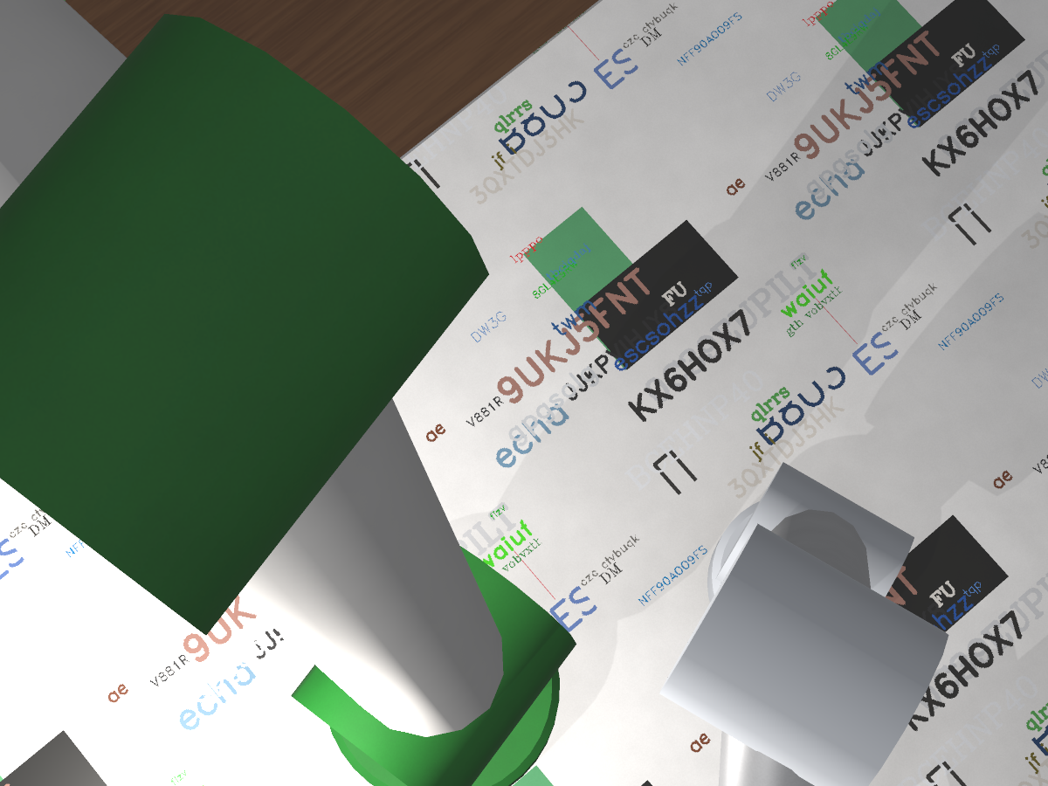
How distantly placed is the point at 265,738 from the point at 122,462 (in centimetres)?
69.4

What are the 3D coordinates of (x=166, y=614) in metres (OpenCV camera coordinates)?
(-0.189, 0.117, 1.089)

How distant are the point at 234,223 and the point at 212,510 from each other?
0.190 ft

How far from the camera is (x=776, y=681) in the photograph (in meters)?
0.656

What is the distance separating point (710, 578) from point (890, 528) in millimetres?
122

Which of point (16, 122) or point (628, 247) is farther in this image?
point (628, 247)

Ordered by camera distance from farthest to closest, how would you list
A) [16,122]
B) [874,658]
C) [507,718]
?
1. [507,718]
2. [874,658]
3. [16,122]

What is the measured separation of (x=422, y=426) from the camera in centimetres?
111.2

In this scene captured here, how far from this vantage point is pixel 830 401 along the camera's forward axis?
1.115 m

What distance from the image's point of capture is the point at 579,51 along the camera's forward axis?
116.1 cm

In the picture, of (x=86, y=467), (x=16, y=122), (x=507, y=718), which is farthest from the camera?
(x=507, y=718)

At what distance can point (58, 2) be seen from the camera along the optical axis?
54.1 centimetres

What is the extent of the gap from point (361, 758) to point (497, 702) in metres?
0.135

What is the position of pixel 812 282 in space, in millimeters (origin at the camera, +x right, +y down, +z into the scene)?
(158, -61, 1130)

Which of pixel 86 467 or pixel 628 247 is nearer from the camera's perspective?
pixel 86 467

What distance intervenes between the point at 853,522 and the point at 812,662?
0.326 meters

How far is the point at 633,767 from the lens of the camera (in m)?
1.071

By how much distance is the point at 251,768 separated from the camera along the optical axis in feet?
3.514

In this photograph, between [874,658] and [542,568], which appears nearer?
[874,658]

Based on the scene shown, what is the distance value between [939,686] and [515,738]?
0.743 feet

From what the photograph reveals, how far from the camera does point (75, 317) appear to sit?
405 millimetres

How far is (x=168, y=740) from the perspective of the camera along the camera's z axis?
3.524 feet

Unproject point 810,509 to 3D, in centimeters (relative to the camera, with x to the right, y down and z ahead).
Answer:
(13.5, 5.5, 97.2)
